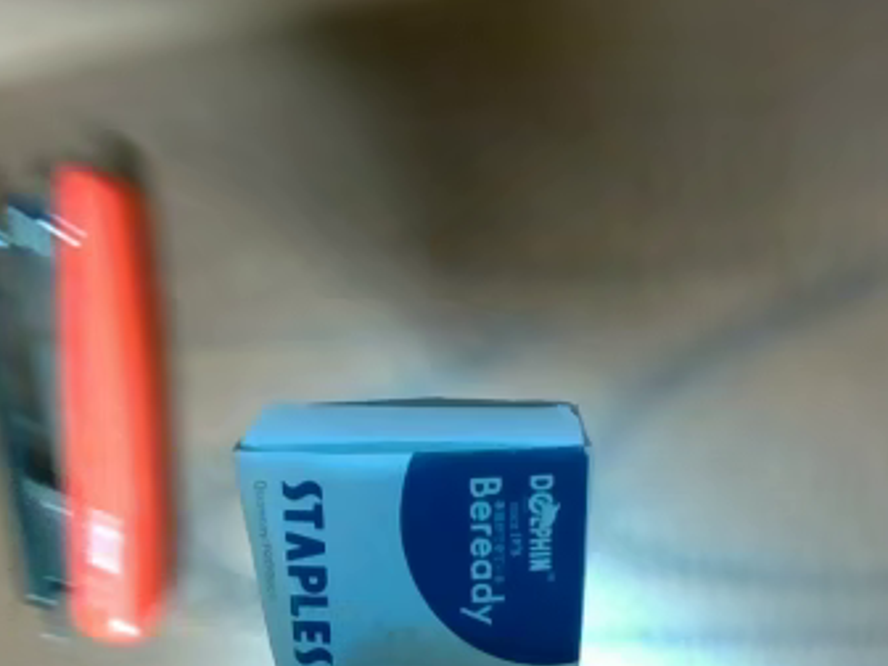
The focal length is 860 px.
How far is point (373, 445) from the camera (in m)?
0.072
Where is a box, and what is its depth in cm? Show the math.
Pixel: (416, 500)
Opposite edges: (276, 656), (577, 656)
Size in pixels = 577 − 276 = 301 px
True size ≈ 2.7 cm
Distance from the camera = focal length × true size ÷ size in pixels = 860 × 2.7 ÷ 301 = 7.7 cm
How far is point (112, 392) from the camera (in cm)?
18.1
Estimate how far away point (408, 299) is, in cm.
19.2
